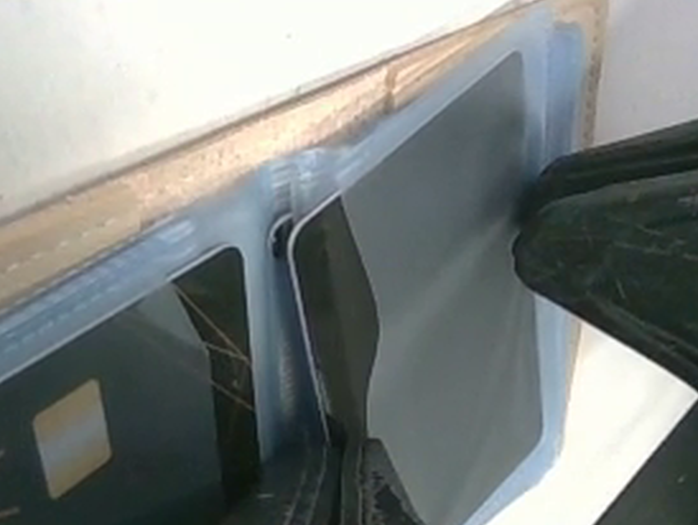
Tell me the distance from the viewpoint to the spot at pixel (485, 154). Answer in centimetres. 15.6 centimetres
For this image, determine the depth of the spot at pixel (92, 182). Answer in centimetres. 10.6 centimetres
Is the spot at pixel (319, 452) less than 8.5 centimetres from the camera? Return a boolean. false
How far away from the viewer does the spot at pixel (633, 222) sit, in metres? 0.141 metres
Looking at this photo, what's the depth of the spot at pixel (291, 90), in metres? 0.124 metres
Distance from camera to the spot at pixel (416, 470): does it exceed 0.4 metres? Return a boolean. false
